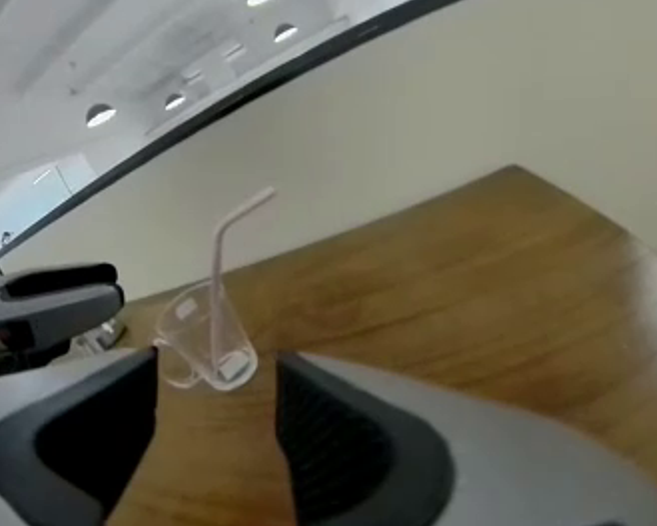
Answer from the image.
<question>what is distance of pixel x=180, y=25 to the camera
(Unit: inches) Answer in a sentence.</question>
<answer>In this image, the depth of pixel x=180, y=25 is roughly 142.7 inches.</answer>
<question>camera to pixel x=272, y=439 distance pls
(Unit: inches) Answer in a sentence.</question>
<answer>In camera coordinates, pixel x=272, y=439 has a depth of 9.9 inches.</answer>
<question>How far is pixel x=70, y=403 from where the picture was taken? (Unit: inches) Answer in a sentence.</question>
<answer>Pixel x=70, y=403 is at a depth of 2.1 inches.</answer>
<question>Need depth of pixel x=192, y=311 from the camera. (Unit: inches) Answer in a sentence.</question>
<answer>Seen from the camera, pixel x=192, y=311 lies at a depth of 12.7 inches.</answer>
<question>Depth check: which is nearer the camera, pixel x=490, y=157 or pixel x=110, y=63? Answer in a sentence.</question>
<answer>Of pixel x=490, y=157 and pixel x=110, y=63, the one in front from the camera's view is pixel x=490, y=157.</answer>
<question>Find the depth of pixel x=266, y=63. (Unit: inches) Answer in a sentence.</question>
<answer>Along the camera's viewing axis, pixel x=266, y=63 is 202.7 inches out.</answer>
<question>How far apart are pixel x=266, y=63 and pixel x=272, y=439 in real space, point to point? (Unit: inches) Answer in a sentence.</question>
<answer>Measured in 3D, the distance from pixel x=266, y=63 to pixel x=272, y=439 is 254.5 inches.</answer>
